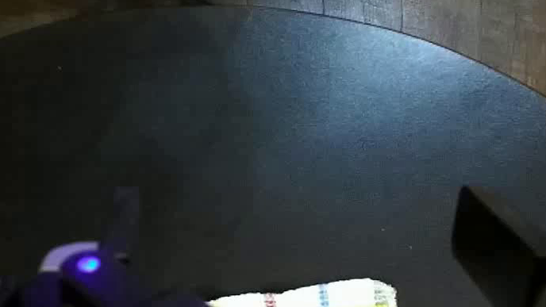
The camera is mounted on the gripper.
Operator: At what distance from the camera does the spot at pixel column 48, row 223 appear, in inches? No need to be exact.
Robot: About 19 inches from the camera.
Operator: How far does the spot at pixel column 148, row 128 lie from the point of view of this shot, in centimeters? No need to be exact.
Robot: The spot at pixel column 148, row 128 sits about 47 centimeters away.
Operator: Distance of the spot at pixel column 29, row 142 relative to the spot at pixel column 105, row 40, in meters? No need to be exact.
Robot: My estimate is 0.11 meters.
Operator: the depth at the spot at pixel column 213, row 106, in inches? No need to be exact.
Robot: It's roughly 18 inches from the lens.
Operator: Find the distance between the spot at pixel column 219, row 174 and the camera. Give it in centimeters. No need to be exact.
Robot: The depth is 47 centimeters.
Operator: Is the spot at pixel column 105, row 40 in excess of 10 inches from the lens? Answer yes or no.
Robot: Yes
